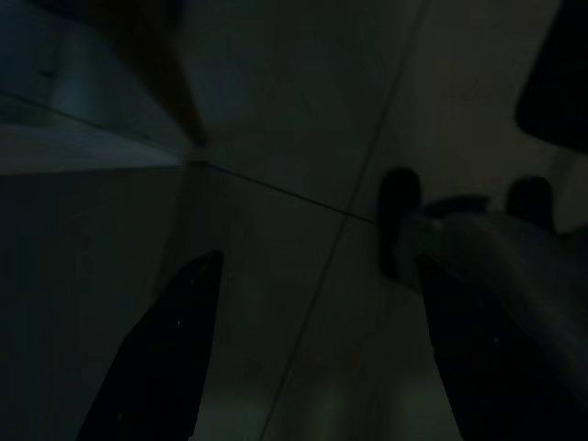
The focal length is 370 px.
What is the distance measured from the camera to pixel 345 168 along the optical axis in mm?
601

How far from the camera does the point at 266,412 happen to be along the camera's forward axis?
2.216ft

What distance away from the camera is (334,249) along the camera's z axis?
62.2cm

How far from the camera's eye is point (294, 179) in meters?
0.607

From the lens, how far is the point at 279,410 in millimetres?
675

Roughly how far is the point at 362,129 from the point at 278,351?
410 millimetres

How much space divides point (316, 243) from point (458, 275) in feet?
1.759

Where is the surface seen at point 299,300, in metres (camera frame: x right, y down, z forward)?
(0.004, 0.137, 0.639)

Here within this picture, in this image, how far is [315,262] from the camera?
24.70 inches

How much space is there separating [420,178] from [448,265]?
0.543 metres

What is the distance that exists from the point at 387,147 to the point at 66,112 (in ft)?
1.763

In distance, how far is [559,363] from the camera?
12.9cm

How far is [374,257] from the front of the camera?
2.034 feet

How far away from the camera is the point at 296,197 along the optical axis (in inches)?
24.12

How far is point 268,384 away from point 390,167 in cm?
44.0

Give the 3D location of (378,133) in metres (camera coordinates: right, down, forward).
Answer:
(0.134, -0.143, 0.596)

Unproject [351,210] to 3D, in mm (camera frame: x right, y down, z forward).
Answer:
(91, -18, 610)

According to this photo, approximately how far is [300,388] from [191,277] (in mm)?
648
